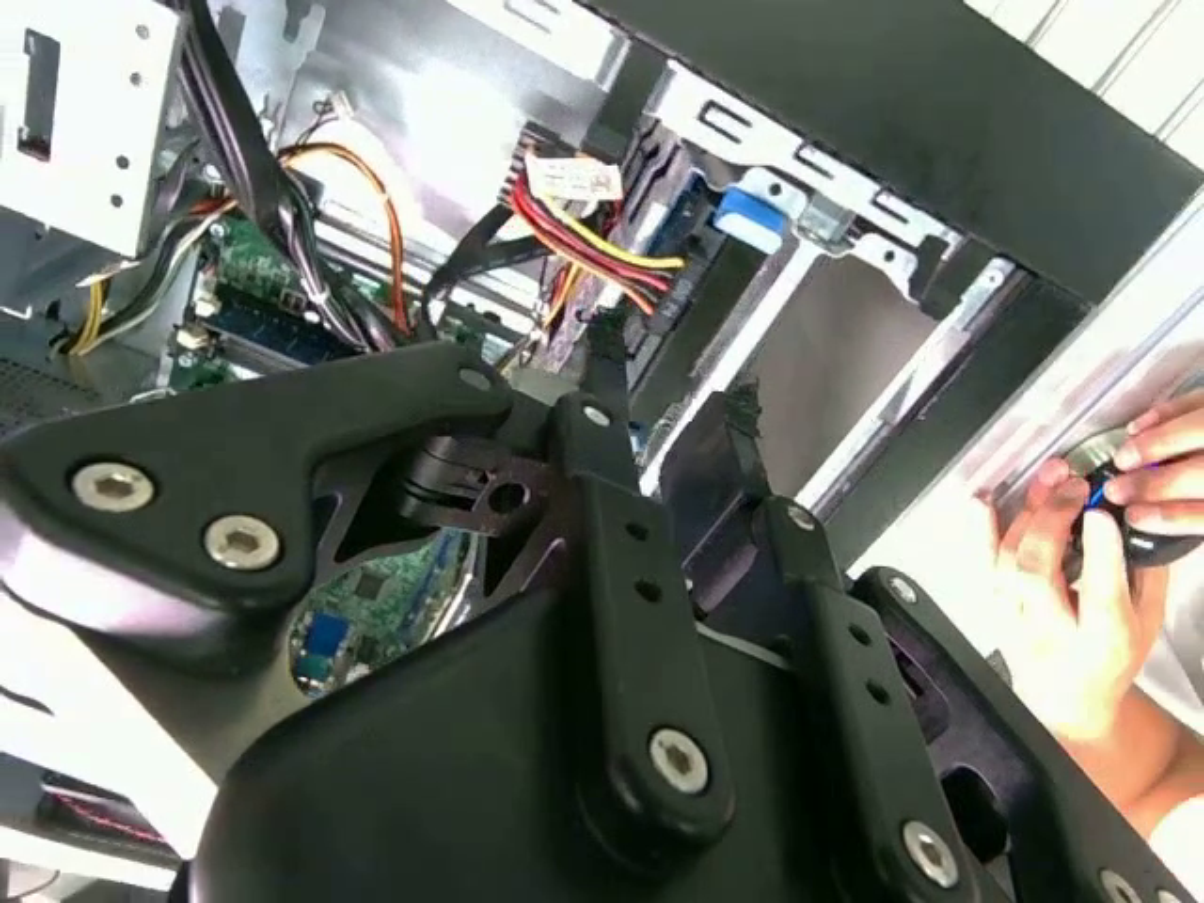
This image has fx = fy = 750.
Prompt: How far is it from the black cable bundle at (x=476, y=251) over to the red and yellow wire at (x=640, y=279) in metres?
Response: roughly 0.12m

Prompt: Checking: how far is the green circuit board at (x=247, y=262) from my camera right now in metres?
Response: roughly 0.34m

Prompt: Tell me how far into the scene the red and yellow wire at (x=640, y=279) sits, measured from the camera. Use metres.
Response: roughly 0.20m

